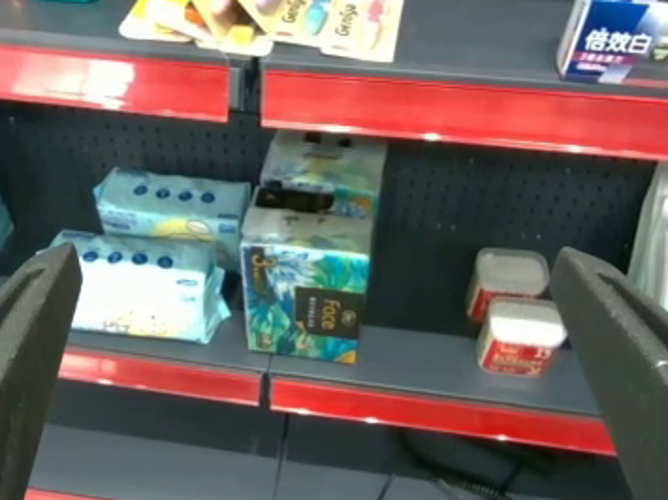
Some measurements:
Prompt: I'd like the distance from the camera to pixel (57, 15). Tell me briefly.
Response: 484 mm or so.

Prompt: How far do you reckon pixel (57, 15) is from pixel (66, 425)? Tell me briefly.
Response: Around 744 mm.

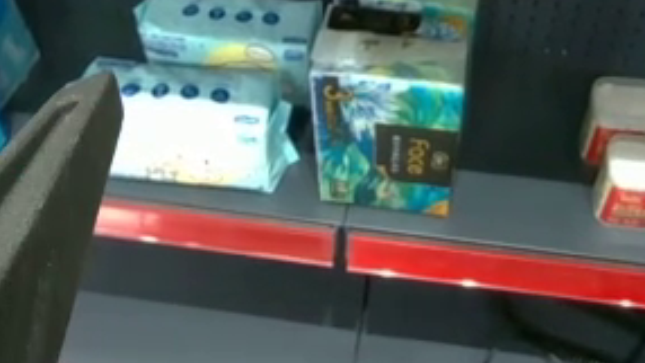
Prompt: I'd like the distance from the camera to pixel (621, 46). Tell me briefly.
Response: 786 mm or so.

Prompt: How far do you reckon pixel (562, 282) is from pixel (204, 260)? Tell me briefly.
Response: Around 571 mm.

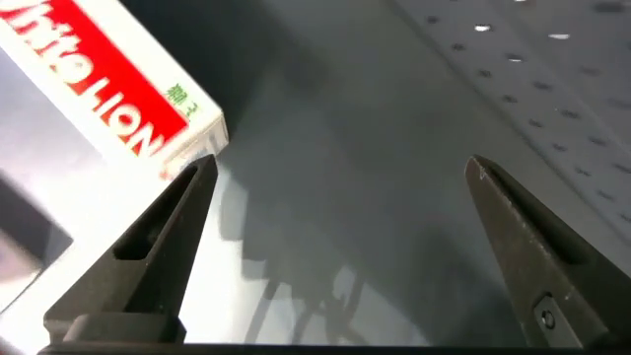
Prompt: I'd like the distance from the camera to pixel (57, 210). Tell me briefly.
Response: 169 mm or so.

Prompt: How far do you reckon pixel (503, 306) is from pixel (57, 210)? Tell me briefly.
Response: Around 280 mm.

